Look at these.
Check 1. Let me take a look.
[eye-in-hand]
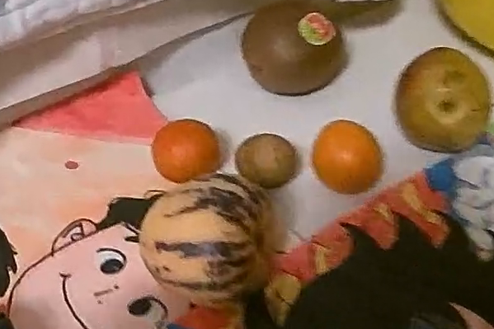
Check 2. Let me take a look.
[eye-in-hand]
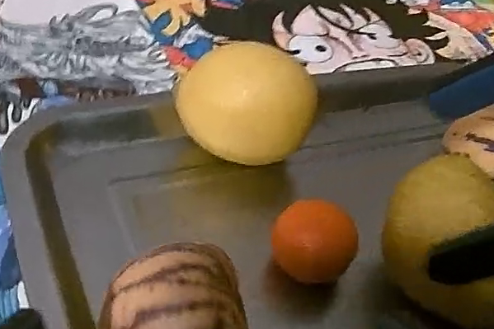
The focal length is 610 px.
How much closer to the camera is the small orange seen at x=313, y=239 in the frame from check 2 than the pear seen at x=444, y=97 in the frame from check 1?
5.1 centimetres
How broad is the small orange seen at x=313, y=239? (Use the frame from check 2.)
3.5 centimetres
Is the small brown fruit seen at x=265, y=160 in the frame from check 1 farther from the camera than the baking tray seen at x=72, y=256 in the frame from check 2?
Yes
